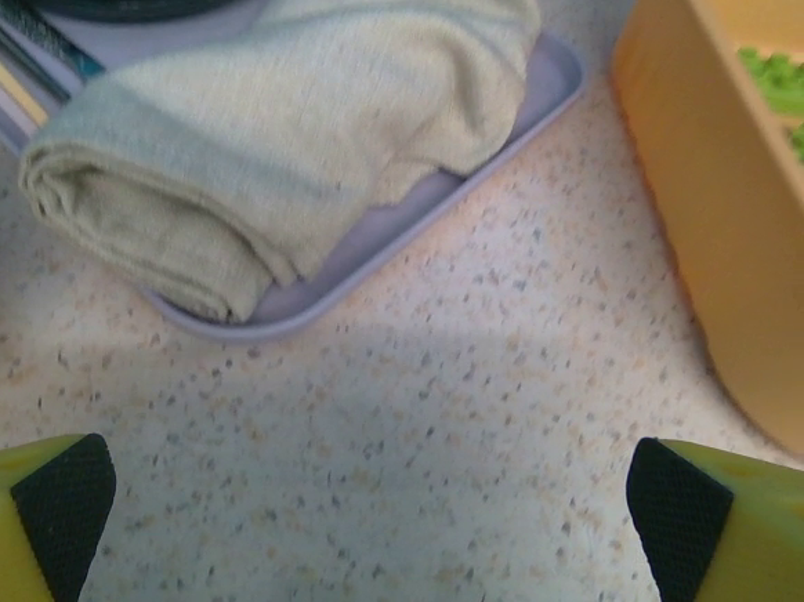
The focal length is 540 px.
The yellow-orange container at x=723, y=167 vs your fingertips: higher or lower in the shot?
higher

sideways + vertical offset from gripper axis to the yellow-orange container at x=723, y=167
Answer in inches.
right: 4.4 / up: 1.0

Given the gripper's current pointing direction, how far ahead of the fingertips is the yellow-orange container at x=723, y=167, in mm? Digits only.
100

